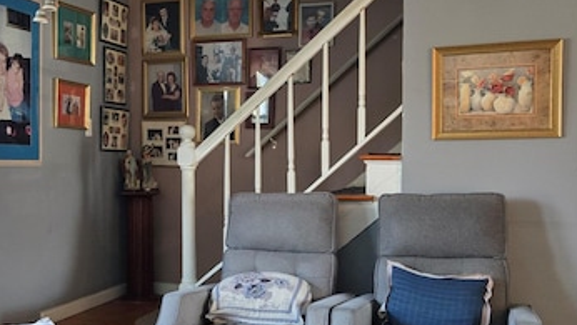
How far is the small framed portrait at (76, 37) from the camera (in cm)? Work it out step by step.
Opposite edges: (73, 5), (73, 63)
Physical size: about 36.2 cm
Apparent size = 63 - 5 = 58 px
Focal length: about 670 px
Distance from the camera = focal length * physical size / apparent size = 670 * 36.2 / 58 = 418.2 cm
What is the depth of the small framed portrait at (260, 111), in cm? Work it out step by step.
Opposite edges: (254, 90), (254, 126)
Physical size: about 24.2 cm
Apparent size = 126 - 90 = 36 px
Distance from the camera = focal length * physical size / apparent size = 670 * 24.2 / 36 = 450.4 cm
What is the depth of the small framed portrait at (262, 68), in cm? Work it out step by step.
Opposite edges: (256, 47), (256, 88)
Physical size: about 27.9 cm
Apparent size = 88 - 47 = 41 px
Distance from the camera = focal length * physical size / apparent size = 670 * 27.9 / 41 = 455.9 cm
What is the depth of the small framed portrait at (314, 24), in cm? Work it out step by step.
Opposite edges: (301, 2), (301, 46)
Physical size: about 28.7 cm
Apparent size = 46 - 2 = 44 px
Distance from the camera = focal length * physical size / apparent size = 670 * 28.7 / 44 = 437.0 cm
